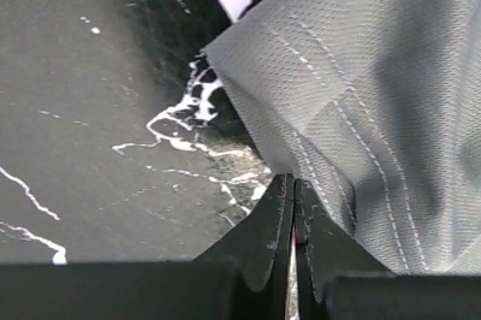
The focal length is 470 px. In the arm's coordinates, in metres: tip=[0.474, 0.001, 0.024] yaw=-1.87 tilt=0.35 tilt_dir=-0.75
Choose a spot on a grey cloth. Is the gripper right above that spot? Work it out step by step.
Grey cloth: at (469, 65)
Where the gripper would land: (291, 172)
Error right in the image ≈ 0.052 m
Error up in the image ≈ 0.039 m
Image right, in the arm's axes = (cos(yaw), sin(yaw)) = (cos(-1.87), sin(-1.87)) = (-0.295, -0.956)
Image up, in the arm's axes = (-sin(yaw), cos(yaw)) = (0.956, -0.295)
Move = error right × image right + error up × image up = 0.052 × (-0.295, -0.956) + 0.039 × (0.956, -0.295) = (0.022, -0.061) m
New position = tip + move = (0.474, 0.001) + (0.022, -0.061) = (0.496, -0.060) m
Length of the move = √(0.022² + (-0.061)²) = 0.065 m
Lined up (within 0.02 m)? 0.065 ≥ 0.02, so no
